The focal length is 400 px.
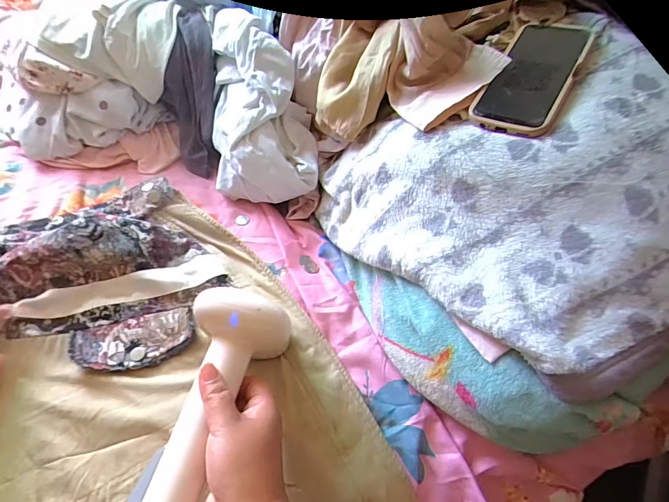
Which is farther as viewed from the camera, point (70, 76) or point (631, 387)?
point (70, 76)

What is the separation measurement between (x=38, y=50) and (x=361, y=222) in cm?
56.4

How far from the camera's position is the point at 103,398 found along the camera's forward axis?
41.5 centimetres

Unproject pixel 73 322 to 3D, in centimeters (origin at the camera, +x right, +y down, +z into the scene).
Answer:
(-30.5, 8.4, 46.4)

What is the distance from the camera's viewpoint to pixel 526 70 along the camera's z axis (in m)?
0.45

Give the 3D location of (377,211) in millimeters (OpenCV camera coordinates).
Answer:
(51, -48, 476)

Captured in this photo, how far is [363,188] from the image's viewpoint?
0.51m

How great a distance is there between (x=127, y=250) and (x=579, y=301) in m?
0.50

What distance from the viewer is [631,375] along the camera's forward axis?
333 millimetres

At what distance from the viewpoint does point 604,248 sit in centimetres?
36.4

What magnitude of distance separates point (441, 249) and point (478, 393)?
141 mm

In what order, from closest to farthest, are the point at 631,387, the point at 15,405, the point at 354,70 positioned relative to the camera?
the point at 631,387
the point at 15,405
the point at 354,70

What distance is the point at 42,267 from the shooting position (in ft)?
1.54

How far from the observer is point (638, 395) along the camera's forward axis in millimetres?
340

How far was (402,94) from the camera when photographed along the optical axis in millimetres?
506

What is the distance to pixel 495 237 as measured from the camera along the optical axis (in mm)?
398

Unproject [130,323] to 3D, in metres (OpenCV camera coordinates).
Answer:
(-0.241, 0.086, 0.470)

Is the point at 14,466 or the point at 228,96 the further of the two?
the point at 228,96

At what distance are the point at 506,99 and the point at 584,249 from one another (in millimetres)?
184

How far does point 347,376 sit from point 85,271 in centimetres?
35.0

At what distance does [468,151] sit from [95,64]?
0.58 meters

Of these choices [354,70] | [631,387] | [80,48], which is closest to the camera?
[631,387]

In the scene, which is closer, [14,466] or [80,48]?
[14,466]
